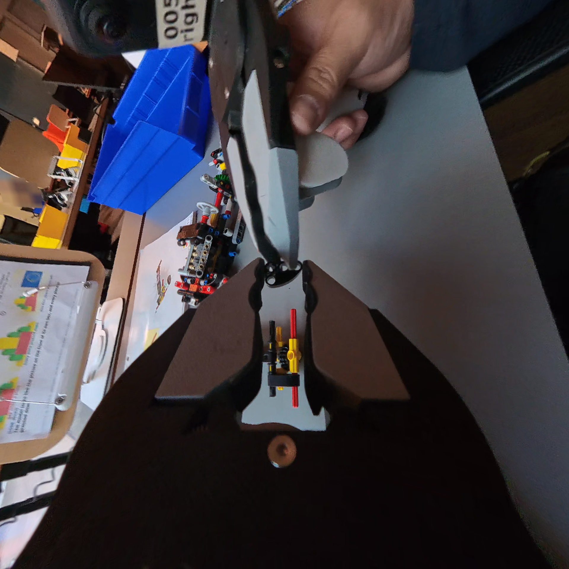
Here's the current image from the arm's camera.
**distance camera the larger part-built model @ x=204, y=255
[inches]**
10.5in

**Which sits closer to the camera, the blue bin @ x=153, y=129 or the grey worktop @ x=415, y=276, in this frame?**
the grey worktop

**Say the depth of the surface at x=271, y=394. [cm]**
17.7cm

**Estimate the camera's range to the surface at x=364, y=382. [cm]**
6.8cm

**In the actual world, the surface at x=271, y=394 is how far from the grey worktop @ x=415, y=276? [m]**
0.129m

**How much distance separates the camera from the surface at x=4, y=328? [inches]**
15.2in

